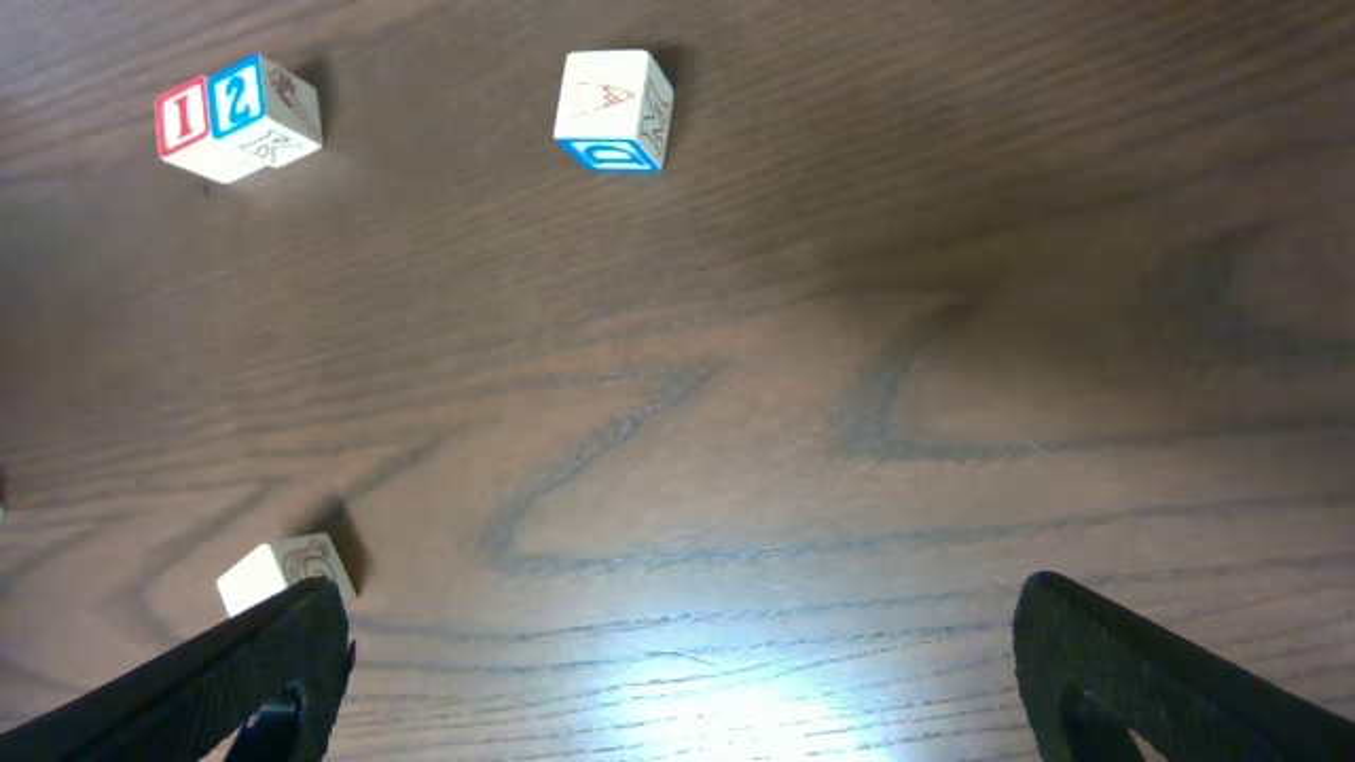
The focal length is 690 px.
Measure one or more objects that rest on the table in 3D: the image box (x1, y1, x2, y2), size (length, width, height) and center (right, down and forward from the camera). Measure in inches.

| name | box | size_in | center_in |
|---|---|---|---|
| white toy block | [555, 51, 673, 174] | [1.3, 1.3, 1.1] | [-0.8, -3.5, 9.3] |

